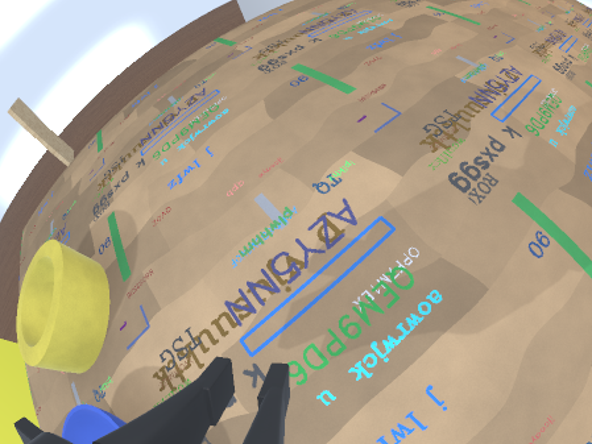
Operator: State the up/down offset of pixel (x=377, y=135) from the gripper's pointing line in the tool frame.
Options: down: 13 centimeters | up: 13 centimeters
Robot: up: 13 centimeters
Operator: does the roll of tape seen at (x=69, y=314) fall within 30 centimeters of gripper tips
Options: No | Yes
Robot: Yes
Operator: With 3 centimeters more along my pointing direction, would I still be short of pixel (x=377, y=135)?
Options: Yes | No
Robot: Yes
